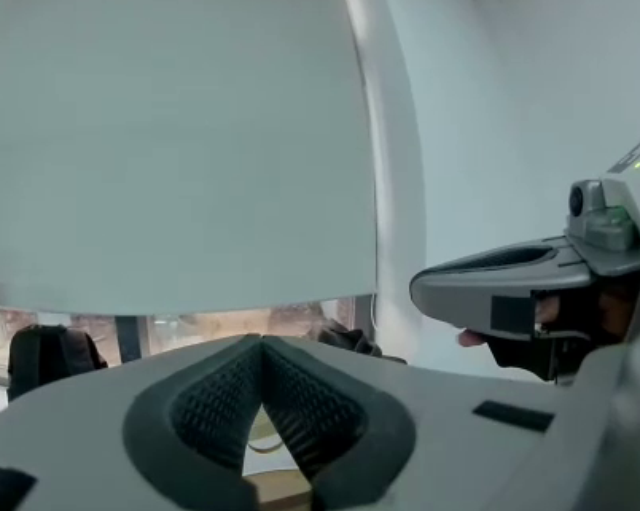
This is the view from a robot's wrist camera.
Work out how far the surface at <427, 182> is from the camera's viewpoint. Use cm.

75.7

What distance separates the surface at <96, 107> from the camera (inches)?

16.5

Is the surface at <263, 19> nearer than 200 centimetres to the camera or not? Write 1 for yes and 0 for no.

1

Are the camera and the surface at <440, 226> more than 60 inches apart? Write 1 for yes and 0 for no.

0

